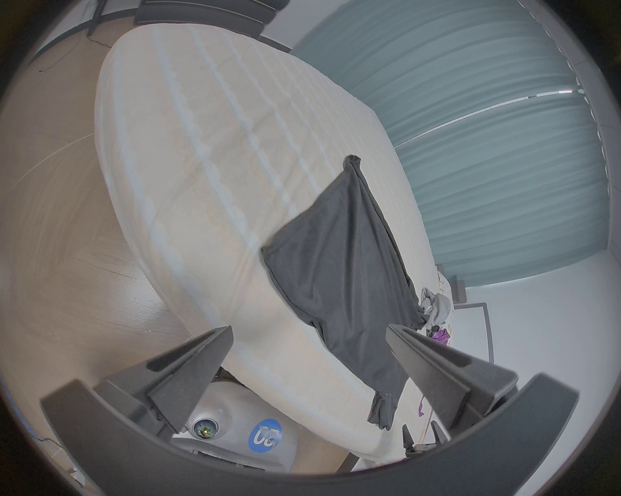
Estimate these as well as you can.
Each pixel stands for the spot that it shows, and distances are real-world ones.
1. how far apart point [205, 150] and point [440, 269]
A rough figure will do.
217 centimetres
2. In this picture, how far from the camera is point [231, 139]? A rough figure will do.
17 centimetres
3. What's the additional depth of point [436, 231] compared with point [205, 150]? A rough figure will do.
130 centimetres
